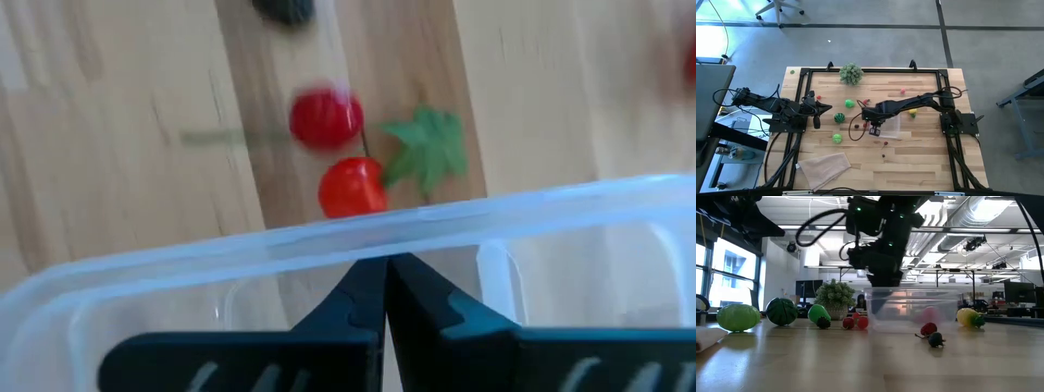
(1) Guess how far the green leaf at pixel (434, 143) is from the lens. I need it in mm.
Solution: roughly 134 mm
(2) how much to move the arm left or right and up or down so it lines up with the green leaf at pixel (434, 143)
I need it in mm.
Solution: right by 20 mm and up by 27 mm
